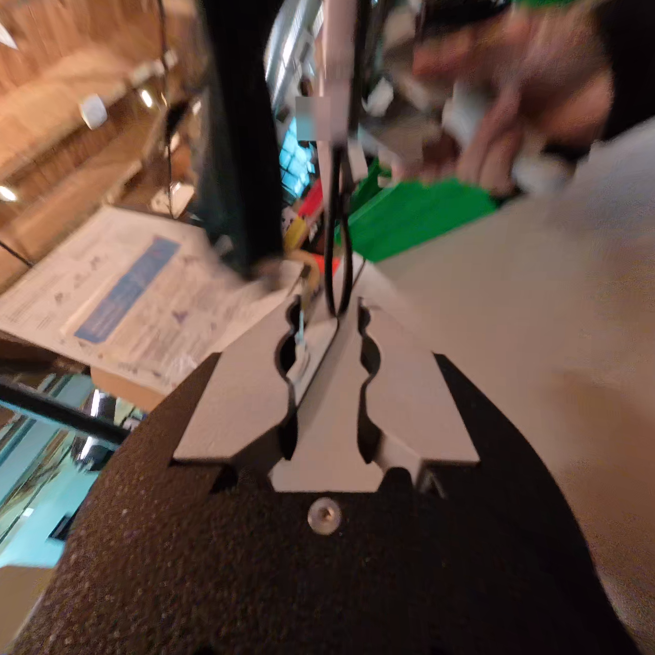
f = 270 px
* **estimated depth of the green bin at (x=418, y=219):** 370 mm.
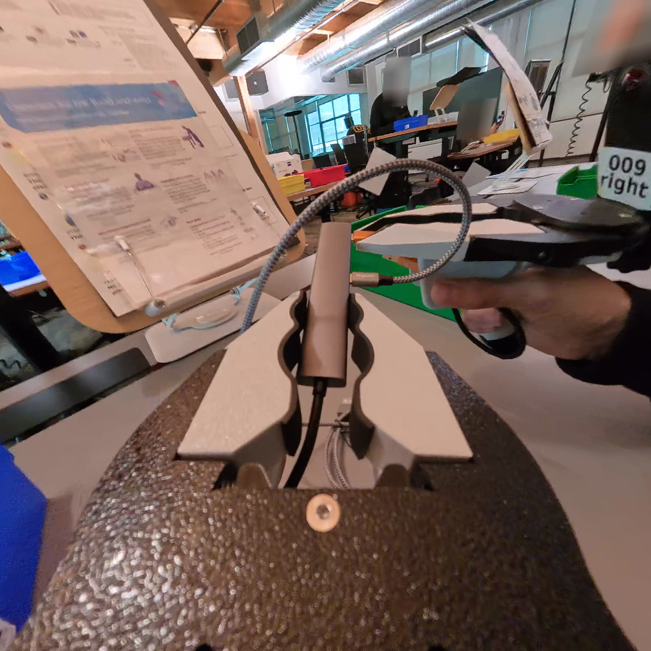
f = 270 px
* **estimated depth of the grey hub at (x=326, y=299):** 138 mm.
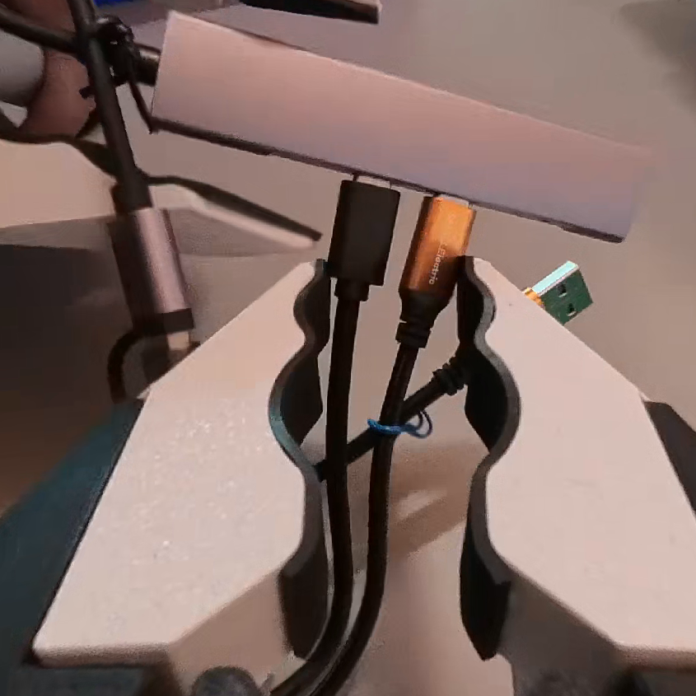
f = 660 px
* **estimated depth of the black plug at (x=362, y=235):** 137 mm.
